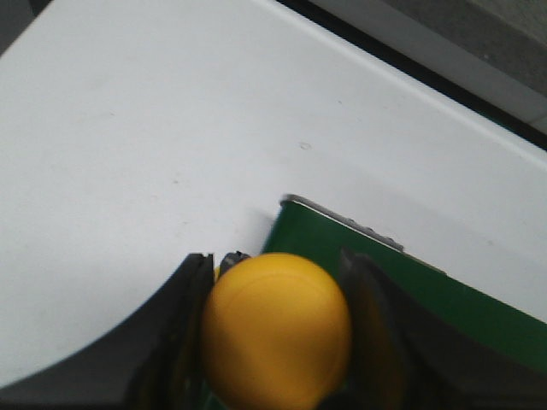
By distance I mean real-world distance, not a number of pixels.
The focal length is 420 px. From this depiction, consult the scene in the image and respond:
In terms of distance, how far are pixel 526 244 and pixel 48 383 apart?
397 mm

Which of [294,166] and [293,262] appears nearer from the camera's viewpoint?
[293,262]

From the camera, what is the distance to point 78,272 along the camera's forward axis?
0.909 feet

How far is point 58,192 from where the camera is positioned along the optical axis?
28.9cm

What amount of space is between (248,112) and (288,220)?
126 millimetres

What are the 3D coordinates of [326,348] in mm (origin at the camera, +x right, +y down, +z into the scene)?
(12, 38, 98)

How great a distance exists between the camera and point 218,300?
0.335 feet

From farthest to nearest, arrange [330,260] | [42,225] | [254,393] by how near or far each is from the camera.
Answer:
[42,225] → [330,260] → [254,393]

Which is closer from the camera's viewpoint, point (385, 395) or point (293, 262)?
point (385, 395)

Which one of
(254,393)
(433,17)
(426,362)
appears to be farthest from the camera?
(433,17)

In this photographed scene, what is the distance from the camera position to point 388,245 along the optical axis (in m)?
0.259

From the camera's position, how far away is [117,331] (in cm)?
7.8

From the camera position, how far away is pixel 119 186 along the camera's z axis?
0.981 ft

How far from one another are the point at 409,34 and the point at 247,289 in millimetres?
326

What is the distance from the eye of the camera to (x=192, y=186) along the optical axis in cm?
31.2

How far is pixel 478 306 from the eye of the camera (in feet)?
0.856

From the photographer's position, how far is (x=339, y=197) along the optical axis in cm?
33.9

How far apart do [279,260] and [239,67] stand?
10.84 inches

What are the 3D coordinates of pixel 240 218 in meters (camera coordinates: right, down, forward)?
(-0.025, 0.024, 0.314)

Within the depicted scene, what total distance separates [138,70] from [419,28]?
230 millimetres

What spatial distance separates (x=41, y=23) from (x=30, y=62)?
0.036 metres

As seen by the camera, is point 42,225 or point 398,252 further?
point 42,225

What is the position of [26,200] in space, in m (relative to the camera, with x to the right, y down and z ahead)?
(-0.165, 0.010, 0.283)
